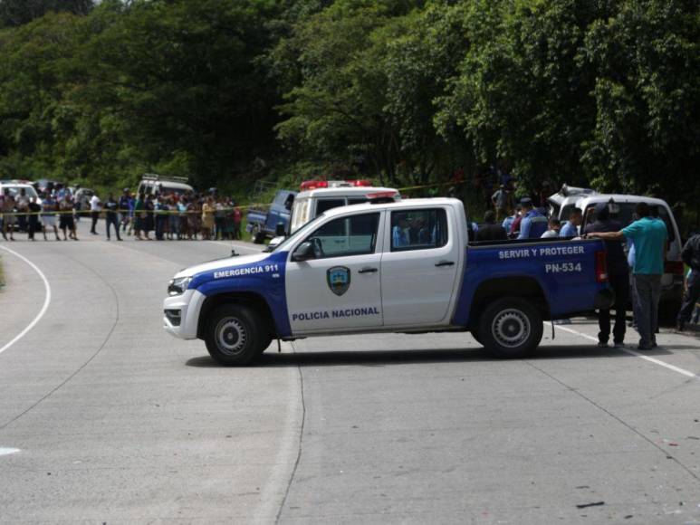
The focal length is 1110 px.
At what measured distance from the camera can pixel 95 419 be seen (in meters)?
10.5

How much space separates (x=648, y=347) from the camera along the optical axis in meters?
14.3

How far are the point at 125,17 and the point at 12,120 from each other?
2134cm

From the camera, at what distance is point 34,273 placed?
1166 inches

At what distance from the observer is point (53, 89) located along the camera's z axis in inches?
3068

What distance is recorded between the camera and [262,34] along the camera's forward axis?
61.1 meters

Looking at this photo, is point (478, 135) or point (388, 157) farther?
point (388, 157)

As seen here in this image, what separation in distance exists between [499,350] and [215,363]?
363cm

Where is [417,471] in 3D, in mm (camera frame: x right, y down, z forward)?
(493, 1517, 8078)

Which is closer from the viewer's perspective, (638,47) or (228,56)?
(638,47)

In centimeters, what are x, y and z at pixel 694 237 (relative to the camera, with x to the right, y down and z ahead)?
(509, -37, 1644)

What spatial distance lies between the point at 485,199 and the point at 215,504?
3142cm

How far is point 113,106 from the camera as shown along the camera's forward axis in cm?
6066

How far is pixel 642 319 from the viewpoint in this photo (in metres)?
14.1

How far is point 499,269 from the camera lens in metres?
13.5

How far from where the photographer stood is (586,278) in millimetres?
13773

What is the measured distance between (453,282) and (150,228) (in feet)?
102

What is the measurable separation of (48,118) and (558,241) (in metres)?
68.8

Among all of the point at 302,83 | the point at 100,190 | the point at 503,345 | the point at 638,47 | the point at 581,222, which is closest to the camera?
the point at 503,345

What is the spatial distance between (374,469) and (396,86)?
1195 inches

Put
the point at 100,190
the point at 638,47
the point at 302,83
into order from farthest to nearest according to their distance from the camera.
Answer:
1. the point at 100,190
2. the point at 302,83
3. the point at 638,47

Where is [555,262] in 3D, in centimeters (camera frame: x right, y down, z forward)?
(253, 1, 1368)
